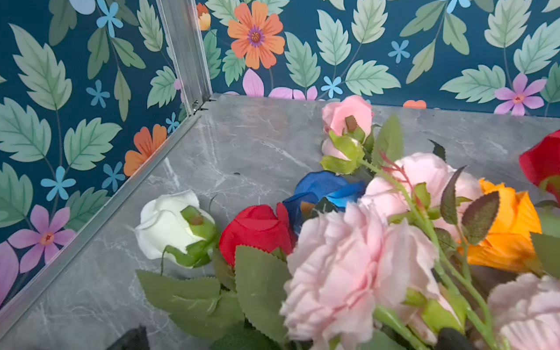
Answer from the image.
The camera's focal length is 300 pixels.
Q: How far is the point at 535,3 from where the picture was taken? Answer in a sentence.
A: The camera is 0.329 m from the point at 535,3.
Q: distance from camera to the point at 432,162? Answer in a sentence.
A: It's 0.182 m away.
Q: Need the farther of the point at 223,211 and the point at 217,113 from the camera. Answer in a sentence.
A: That's the point at 217,113.
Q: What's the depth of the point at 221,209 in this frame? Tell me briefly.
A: About 0.271 m from the camera.
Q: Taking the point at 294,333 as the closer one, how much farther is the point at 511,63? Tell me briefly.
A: Something like 0.253 m.
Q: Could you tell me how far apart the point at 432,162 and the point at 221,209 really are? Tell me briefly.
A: roughly 0.178 m
